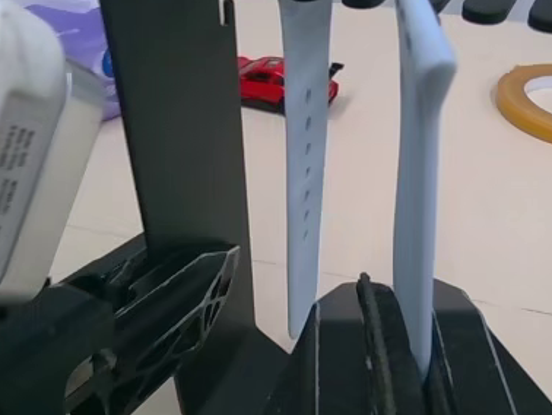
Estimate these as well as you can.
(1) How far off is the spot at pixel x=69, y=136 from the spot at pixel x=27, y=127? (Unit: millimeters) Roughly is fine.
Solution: 10 mm
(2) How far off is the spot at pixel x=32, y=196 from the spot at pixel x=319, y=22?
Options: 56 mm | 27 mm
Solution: 56 mm
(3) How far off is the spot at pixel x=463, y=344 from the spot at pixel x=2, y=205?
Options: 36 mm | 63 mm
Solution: 63 mm
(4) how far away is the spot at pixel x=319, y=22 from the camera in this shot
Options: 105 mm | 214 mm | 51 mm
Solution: 105 mm
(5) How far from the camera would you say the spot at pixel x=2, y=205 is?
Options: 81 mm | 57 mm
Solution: 81 mm
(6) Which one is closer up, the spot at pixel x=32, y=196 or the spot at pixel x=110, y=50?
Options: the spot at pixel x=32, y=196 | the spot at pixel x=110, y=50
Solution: the spot at pixel x=32, y=196
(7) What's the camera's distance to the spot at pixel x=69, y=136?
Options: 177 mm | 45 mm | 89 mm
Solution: 89 mm
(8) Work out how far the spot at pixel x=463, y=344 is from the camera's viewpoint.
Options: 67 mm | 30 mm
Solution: 67 mm
